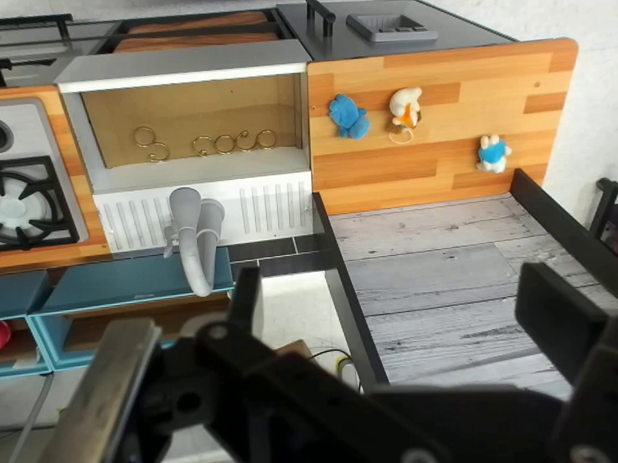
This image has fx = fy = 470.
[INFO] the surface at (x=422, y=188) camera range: 30.9 in
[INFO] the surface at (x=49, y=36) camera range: 37.7 in
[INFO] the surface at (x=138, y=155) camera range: 30.4 in
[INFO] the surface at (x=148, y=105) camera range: 28.5 in
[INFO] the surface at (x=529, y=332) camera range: 6.0 in
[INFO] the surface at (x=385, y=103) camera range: 27.2 in
